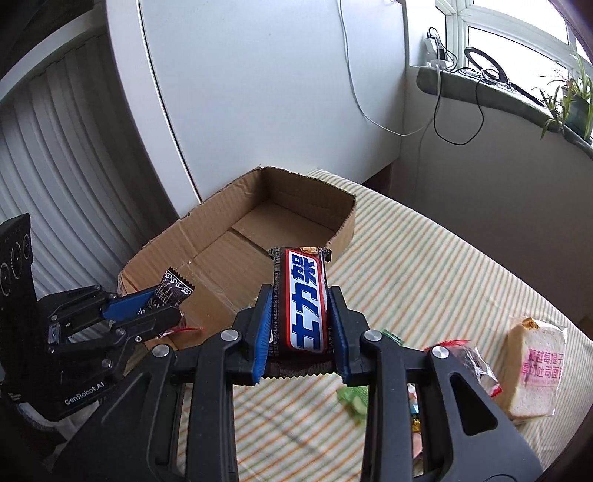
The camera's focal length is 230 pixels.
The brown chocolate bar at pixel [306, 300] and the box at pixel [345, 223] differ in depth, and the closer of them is the brown chocolate bar.
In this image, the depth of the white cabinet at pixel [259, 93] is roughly 27.5 centimetres.
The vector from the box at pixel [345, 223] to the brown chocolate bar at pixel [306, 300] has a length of 12.8 centimetres.
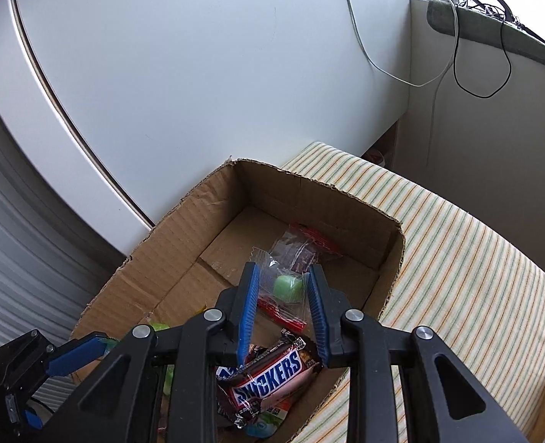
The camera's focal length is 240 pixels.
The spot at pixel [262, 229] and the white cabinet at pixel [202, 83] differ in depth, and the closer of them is the white cabinet at pixel [202, 83].
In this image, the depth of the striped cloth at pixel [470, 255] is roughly 15.6 centimetres.
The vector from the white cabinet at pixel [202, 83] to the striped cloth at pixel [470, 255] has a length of 28.0 centimetres.
